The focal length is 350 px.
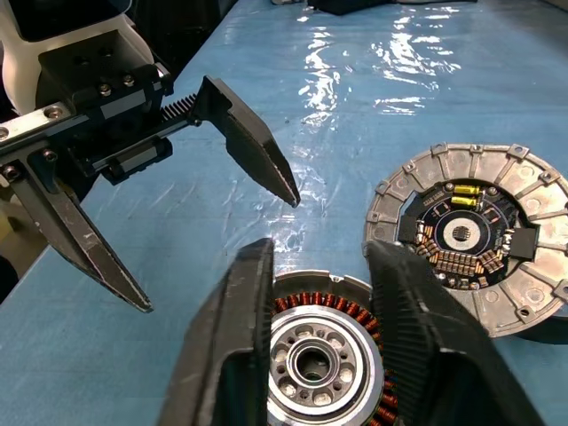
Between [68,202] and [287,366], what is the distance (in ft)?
0.376

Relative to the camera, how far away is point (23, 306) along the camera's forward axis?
22.6cm

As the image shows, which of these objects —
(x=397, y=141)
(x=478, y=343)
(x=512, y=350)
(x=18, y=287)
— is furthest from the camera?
(x=397, y=141)

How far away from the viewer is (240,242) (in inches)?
10.17

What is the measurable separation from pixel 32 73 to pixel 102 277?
0.313ft

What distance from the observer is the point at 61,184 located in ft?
0.440

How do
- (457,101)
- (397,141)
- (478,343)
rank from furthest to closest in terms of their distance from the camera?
(457,101)
(397,141)
(478,343)

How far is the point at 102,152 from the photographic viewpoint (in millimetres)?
154

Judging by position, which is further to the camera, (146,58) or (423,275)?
(146,58)

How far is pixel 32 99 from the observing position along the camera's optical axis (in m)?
0.153

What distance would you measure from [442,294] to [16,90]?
18.3 cm

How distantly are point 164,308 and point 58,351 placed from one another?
63 mm

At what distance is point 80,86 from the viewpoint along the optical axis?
13.9 centimetres

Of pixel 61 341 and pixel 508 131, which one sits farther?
pixel 508 131

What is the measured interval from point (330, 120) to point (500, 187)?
24.9 centimetres

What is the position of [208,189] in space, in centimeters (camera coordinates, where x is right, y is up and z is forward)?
(-6.4, 2.1, 30.6)

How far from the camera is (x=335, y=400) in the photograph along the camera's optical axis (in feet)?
0.494

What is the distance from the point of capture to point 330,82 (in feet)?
1.490

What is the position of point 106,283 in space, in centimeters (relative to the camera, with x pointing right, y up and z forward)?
(-6.1, -2.5, 12.2)

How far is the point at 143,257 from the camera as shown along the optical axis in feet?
0.827

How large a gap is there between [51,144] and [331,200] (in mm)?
202

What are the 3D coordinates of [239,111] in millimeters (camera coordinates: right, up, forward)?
(-20, 49, 165)

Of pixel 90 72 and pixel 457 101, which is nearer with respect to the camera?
pixel 90 72
